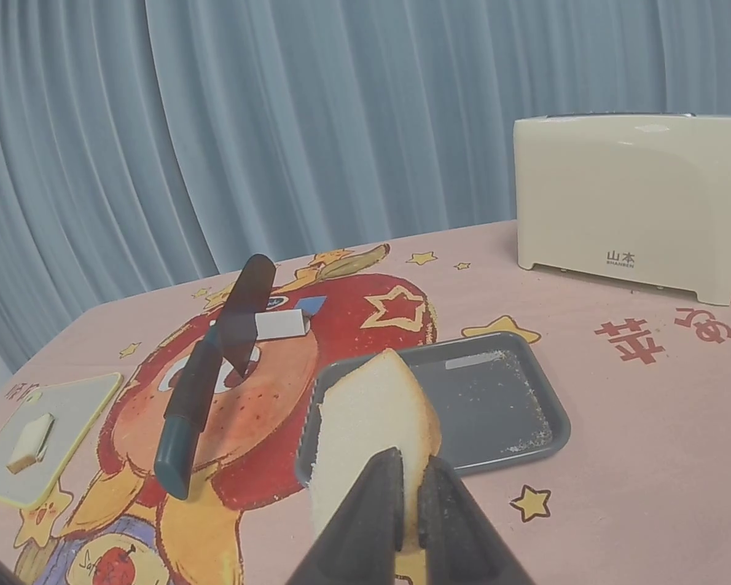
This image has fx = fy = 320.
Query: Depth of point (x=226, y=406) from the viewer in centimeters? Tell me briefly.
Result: 25 cm or so.
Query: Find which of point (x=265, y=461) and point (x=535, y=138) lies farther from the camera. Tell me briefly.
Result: Point (x=535, y=138) is farther.
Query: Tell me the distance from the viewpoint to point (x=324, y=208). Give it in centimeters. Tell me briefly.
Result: Estimated at 102 cm.
